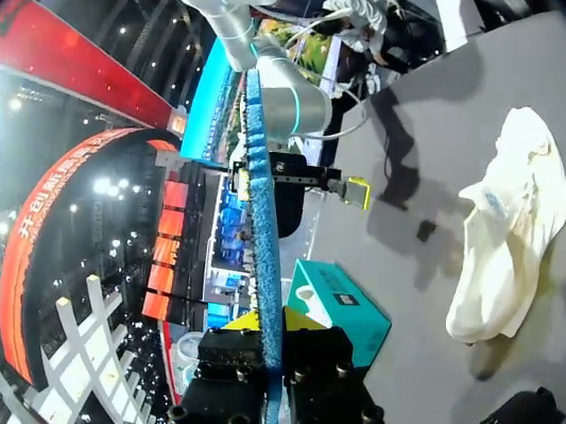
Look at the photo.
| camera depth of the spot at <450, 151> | 0.316m |
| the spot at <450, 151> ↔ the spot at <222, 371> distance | 0.447m |
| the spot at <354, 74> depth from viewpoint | 2.670m |
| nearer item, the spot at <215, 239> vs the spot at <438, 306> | the spot at <438, 306> |
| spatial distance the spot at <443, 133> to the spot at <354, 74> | 3.038m |
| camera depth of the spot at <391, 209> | 0.489m |
